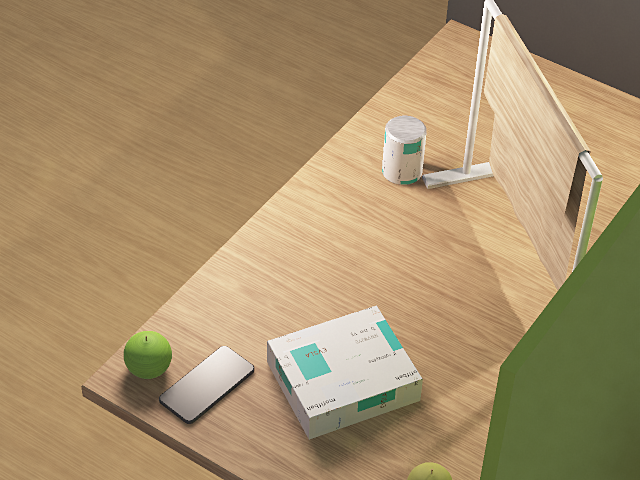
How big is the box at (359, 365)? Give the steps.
True span ≈ 20.2 cm
Edge pixels: (283, 392), (403, 350)
Apparent span = √((403 − 283)² + (392 − 350)²) = 127 px
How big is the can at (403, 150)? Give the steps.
True span ≈ 12.6 cm
Edge pixels: (400, 184), (407, 116)
Apparent span = √((407 − 400)² + (184 − 116)²) = 68 px
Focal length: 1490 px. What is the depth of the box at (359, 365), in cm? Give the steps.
Depth = focal length × true span / apparent span = 1490 × 20.2 / 127 = 237.0 cm
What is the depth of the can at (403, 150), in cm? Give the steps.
Depth = focal length × true span / apparent span = 1490 × 12.6 / 68 = 276.1 cm
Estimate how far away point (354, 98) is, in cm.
385.2
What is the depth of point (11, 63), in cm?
391.2
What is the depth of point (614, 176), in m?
2.752
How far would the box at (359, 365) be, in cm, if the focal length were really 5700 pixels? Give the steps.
Depth = focal length × true span / apparent span = 5700 × 20.2 / 127 = 906.6 cm
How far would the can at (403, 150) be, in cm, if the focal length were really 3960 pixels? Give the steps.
Depth = focal length × true span / apparent span = 3960 × 12.6 / 68 = 733.8 cm
